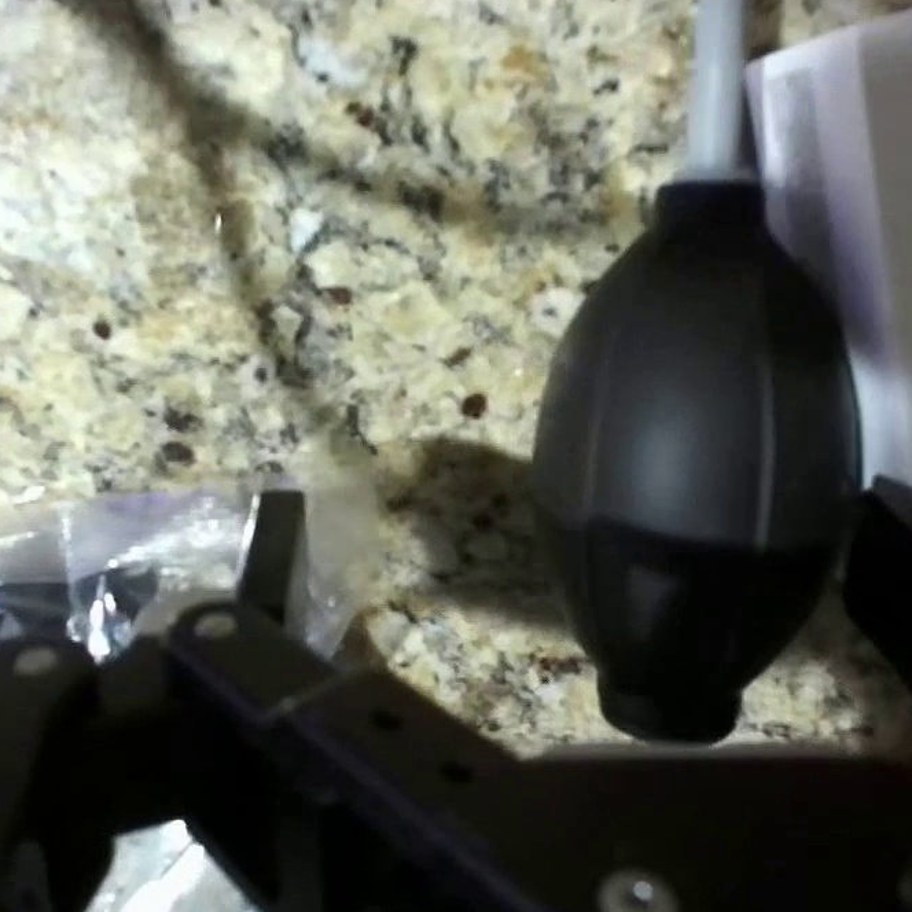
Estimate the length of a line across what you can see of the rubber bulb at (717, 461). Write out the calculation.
Physical span ≈ 4.9 cm
Edges: (533, 461), (859, 461)
Span in the image = 859 - 533 = 326 px
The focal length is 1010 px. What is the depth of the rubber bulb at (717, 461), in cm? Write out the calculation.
Depth = focal length * physical span / span in the image = 1010 * 4.9 / 326 = 15.2 cm
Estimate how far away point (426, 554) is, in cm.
21.0
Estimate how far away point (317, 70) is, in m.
0.187
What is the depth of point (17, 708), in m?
0.099
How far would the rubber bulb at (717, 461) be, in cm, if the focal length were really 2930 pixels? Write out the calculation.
Depth = focal length * physical span / span in the image = 2930 * 4.9 / 326 = 44.0 cm
